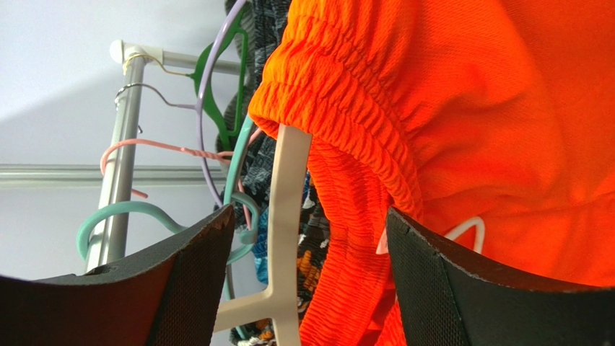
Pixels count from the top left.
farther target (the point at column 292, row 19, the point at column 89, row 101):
the point at column 89, row 101
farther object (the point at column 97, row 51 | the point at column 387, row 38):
the point at column 97, row 51
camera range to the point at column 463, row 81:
164 mm
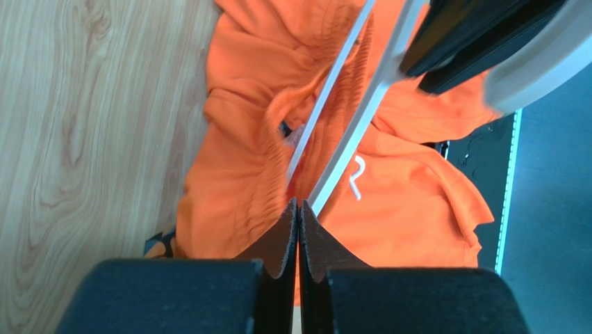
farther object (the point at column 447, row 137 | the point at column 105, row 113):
the point at column 447, row 137
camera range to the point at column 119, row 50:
299 mm
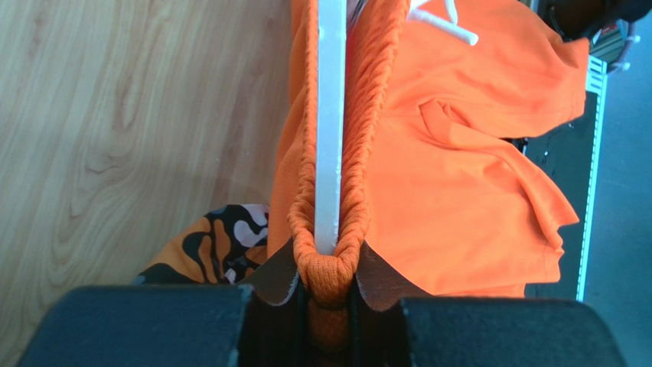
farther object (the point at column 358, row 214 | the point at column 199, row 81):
the point at column 199, row 81
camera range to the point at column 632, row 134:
428 mm
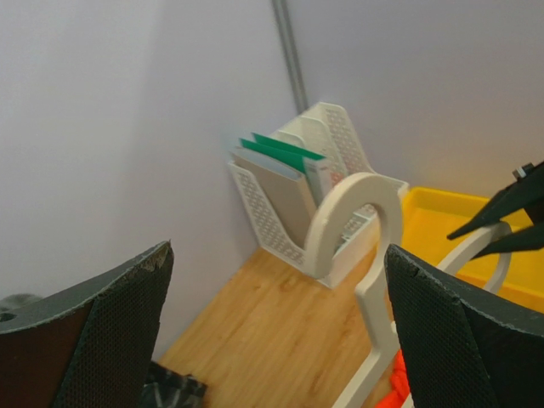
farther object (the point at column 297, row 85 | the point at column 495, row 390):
the point at column 297, row 85
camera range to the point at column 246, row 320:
839 mm
